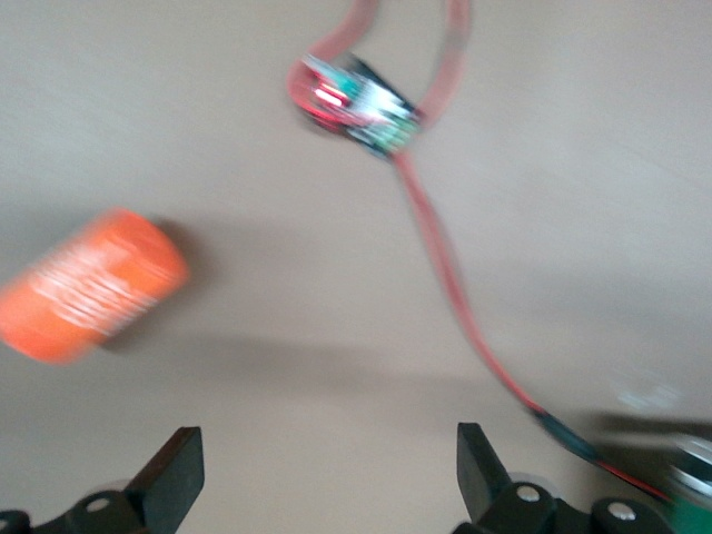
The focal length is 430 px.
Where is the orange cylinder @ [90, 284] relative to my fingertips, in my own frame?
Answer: 0.125 m left, 0.051 m up and 0.056 m forward to get there.
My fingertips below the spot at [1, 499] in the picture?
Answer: No.
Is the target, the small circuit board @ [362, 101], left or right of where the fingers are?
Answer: Looks like right.
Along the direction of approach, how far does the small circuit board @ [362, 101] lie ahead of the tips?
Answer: About 0.087 m, forward only.
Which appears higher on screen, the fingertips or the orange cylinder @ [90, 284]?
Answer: The orange cylinder @ [90, 284] is higher in the image.
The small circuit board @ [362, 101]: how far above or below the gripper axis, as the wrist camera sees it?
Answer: About 0.149 m up.
